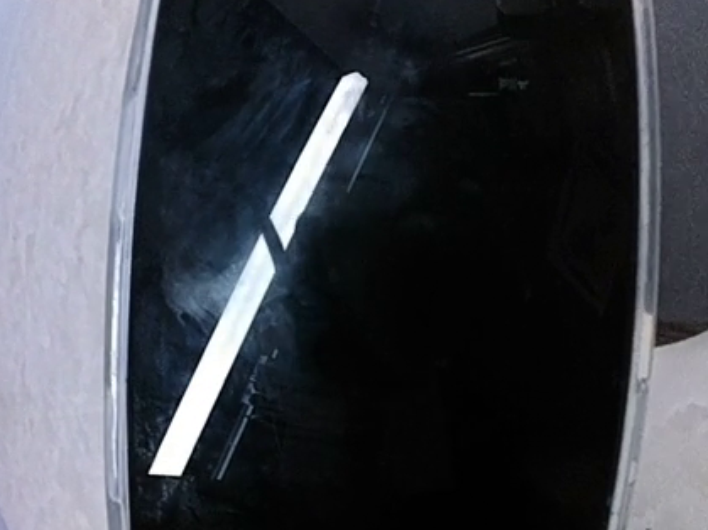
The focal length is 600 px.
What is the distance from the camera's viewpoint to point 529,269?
0.074 meters

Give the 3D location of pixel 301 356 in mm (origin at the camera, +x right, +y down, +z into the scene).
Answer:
(-7, 11, 74)

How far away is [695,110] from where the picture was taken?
0.333ft

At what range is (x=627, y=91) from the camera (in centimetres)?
7.3

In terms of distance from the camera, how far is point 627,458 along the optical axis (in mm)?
73

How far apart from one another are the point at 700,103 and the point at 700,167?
13 mm

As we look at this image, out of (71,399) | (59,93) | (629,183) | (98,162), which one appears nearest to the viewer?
(629,183)

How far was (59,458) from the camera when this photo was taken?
398 mm

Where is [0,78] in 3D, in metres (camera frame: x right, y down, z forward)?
(-0.377, -0.201, 0.541)

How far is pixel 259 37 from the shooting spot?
7.4 centimetres

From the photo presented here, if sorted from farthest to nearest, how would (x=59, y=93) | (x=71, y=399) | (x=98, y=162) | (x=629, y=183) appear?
1. (x=59, y=93)
2. (x=71, y=399)
3. (x=98, y=162)
4. (x=629, y=183)

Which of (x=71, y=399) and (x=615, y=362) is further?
(x=71, y=399)

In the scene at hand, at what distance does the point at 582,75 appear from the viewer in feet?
0.243

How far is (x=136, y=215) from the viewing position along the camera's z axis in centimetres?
7.3

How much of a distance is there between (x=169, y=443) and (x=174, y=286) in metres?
0.020

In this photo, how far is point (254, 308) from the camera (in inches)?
2.90

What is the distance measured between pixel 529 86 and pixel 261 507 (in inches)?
2.58

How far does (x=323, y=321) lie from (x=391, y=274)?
0.010 meters

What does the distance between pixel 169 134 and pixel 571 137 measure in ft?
0.172

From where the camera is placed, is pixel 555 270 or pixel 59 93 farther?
pixel 59 93

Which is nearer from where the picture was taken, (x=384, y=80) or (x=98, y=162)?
(x=384, y=80)

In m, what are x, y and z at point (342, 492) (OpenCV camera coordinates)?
(-0.002, 0.029, 0.073)

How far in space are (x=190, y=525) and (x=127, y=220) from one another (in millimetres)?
41
